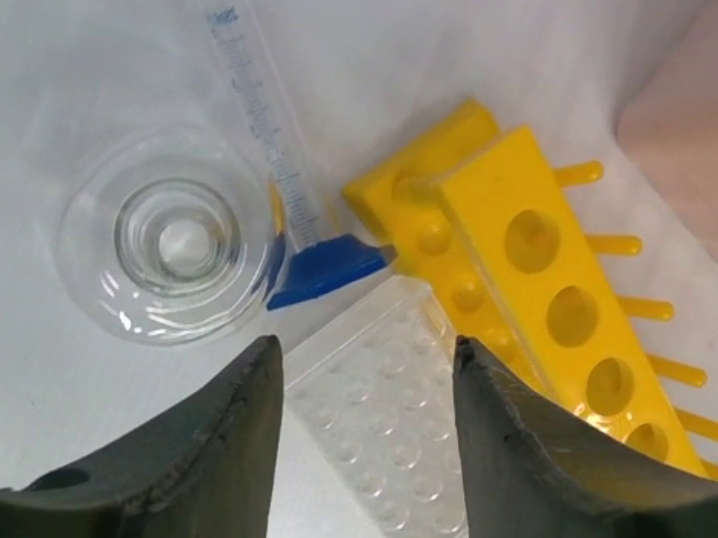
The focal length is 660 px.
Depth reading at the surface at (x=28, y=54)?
Approximately 249 mm.
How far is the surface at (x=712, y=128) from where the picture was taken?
Approximately 265 mm.
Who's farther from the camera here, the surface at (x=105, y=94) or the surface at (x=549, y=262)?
The surface at (x=105, y=94).
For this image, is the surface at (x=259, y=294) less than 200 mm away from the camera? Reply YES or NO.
NO.
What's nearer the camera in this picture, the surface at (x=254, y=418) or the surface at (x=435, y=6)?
The surface at (x=254, y=418).
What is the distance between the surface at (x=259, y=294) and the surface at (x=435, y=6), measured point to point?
Approximately 153 mm.
